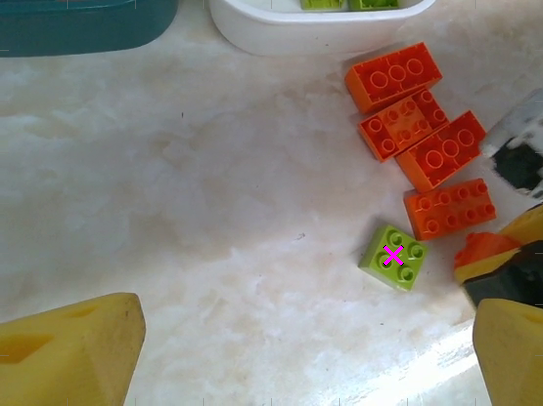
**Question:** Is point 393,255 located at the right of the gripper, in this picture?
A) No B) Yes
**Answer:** B

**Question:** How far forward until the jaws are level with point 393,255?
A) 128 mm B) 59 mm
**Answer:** A

